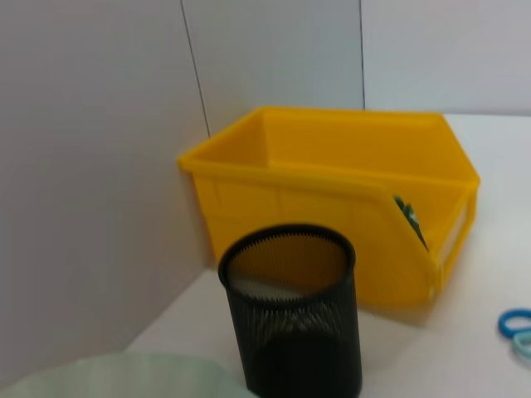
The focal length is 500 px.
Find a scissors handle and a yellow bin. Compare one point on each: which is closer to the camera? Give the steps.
Scissors handle: pixel (520, 313), depth ≈ 37.2 cm
Yellow bin: pixel (330, 169), depth ≈ 50.3 cm
Comparison: 37.2 < 50.3
Closer to the camera: scissors handle
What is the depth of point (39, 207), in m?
0.320
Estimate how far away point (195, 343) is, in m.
0.399
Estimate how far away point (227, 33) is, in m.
0.465
